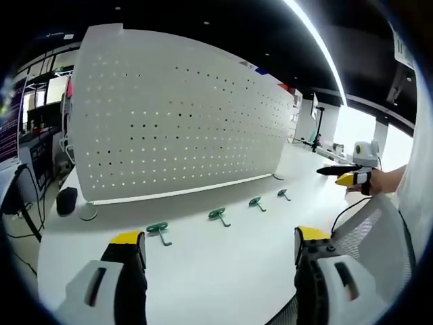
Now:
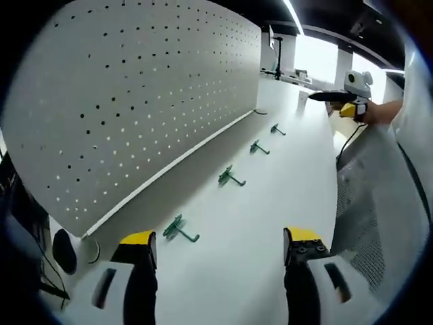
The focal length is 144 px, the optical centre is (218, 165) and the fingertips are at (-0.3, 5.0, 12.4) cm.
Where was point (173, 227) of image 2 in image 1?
[156, 229]
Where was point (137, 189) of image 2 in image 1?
[146, 196]
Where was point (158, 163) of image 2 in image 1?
[170, 186]
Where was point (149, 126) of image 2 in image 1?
[174, 155]
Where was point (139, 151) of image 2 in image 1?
[160, 169]
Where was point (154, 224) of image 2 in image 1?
[144, 222]
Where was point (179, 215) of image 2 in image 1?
[165, 223]
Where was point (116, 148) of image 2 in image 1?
[145, 159]
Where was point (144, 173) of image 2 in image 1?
[156, 187]
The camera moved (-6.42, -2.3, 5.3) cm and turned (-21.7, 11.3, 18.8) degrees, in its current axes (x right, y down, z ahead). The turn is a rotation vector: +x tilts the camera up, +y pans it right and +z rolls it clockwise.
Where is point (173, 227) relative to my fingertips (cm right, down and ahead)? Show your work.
Match in image 1: (156, 229)
Lens distortion: too large to triangulate
Depth by eye ~ 19.0 cm
Right of the camera ~ -6.7 cm
Down from the camera ~ 9.1 cm
From the fingertips = (right, down, depth) - fingertips = (-6.7, 9.1, 19.0) - (-0.3, 5.0, 12.4) = (-6.4, 4.1, 6.6) cm
Between the fingers? no
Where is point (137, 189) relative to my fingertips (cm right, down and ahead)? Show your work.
Match in image 1: (146, 196)
Lens distortion: too large to triangulate
Depth by eye ~ 24.5 cm
Right of the camera ~ -15.8 cm
Down from the camera ~ 4.7 cm
From the fingertips = (right, down, depth) - fingertips = (-15.8, 4.7, 24.5) - (-0.3, 5.0, 12.4) = (-15.5, -0.3, 12.1) cm
Between the fingers? no
